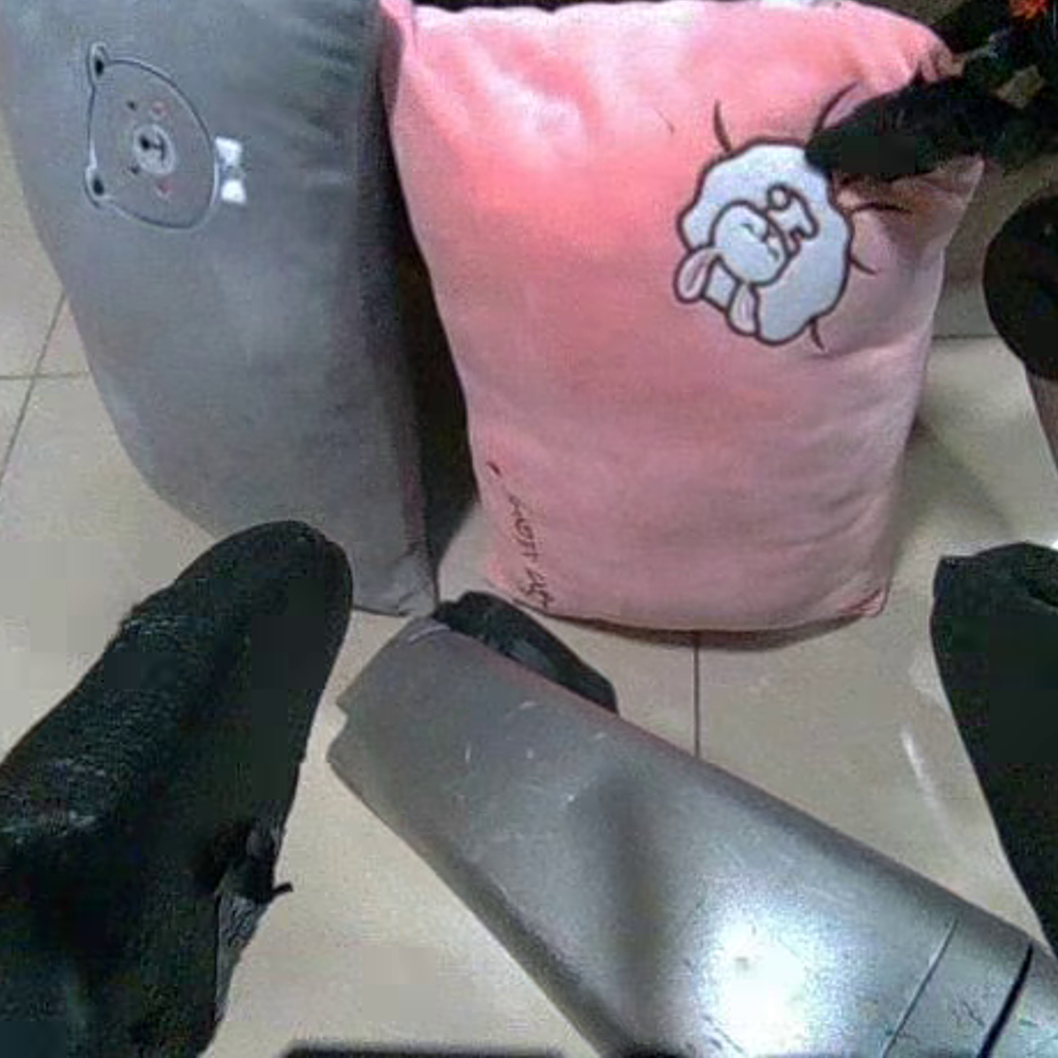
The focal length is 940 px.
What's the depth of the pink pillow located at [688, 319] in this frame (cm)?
It's roughly 41.7 cm from the lens.
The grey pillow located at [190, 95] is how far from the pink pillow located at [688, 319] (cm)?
They're about 24.1 cm apart.
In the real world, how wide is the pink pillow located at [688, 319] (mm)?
233 mm
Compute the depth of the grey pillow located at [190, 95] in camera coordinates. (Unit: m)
0.410 m or so.
